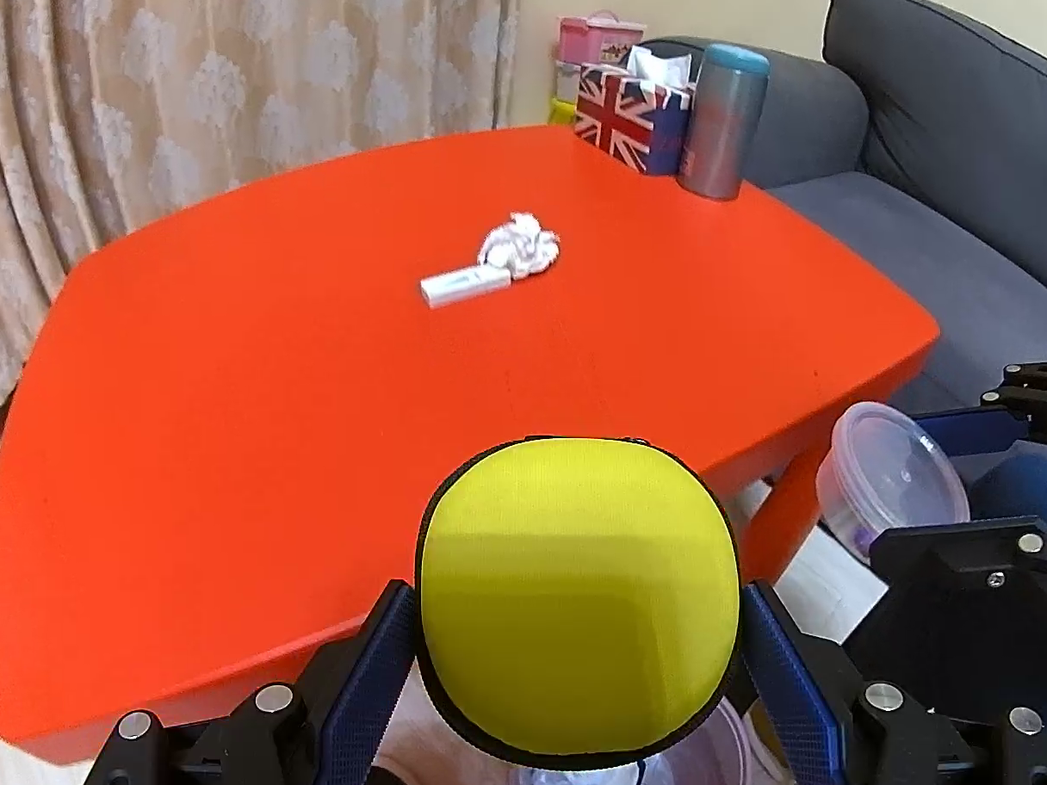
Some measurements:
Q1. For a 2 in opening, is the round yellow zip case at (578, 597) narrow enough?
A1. no

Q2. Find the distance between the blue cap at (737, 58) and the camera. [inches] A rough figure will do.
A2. 14 in

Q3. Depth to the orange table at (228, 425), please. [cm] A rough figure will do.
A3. 24 cm

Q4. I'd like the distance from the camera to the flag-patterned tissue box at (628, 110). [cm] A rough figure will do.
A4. 47 cm

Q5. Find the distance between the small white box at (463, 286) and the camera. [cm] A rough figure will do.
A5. 32 cm

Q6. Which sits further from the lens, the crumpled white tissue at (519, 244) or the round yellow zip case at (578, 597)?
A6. the crumpled white tissue

